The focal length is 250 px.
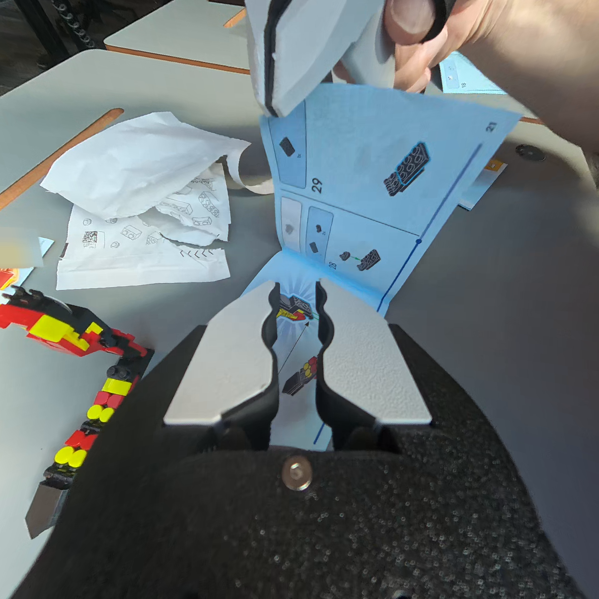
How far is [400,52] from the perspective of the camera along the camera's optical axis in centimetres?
13.6

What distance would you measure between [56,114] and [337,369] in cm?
48.8

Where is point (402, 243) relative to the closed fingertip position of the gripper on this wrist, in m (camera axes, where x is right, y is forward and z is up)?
(0.060, 0.002, 0.023)

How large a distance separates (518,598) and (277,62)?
0.140 metres

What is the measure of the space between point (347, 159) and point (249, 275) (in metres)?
0.121

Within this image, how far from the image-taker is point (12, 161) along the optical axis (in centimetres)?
27.8

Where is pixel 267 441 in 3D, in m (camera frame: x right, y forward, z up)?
(-0.019, 0.153, -0.087)

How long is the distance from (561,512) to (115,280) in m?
0.335

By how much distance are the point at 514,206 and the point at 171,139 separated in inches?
13.49

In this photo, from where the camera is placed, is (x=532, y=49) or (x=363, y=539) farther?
(x=532, y=49)

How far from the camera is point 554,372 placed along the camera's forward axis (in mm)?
181

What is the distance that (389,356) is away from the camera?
0.081 meters

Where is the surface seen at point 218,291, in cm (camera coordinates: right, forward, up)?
(-6.7, 20.7, 0.7)

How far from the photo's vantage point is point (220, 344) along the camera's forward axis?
84 mm

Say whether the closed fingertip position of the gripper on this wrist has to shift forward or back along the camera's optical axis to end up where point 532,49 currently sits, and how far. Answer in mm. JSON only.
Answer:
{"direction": "forward", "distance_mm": 41}

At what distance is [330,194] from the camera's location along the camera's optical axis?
14.8cm

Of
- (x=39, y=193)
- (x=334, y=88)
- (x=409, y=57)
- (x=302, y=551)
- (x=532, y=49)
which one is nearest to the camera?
(x=302, y=551)

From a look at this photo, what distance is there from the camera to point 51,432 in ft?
0.510

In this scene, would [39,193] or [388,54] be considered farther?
[39,193]

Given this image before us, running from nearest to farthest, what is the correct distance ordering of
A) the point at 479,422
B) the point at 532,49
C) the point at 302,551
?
the point at 302,551, the point at 479,422, the point at 532,49

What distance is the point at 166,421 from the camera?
6.2 centimetres

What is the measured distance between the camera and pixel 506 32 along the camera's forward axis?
0.583ft

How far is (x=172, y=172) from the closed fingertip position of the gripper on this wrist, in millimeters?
145

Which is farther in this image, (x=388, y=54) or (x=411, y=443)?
(x=388, y=54)

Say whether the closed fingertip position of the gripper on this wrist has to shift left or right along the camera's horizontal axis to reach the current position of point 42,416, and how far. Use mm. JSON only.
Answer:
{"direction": "left", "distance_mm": 162}

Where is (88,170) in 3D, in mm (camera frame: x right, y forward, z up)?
(-164, 196, 100)

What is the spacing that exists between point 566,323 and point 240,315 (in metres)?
0.257
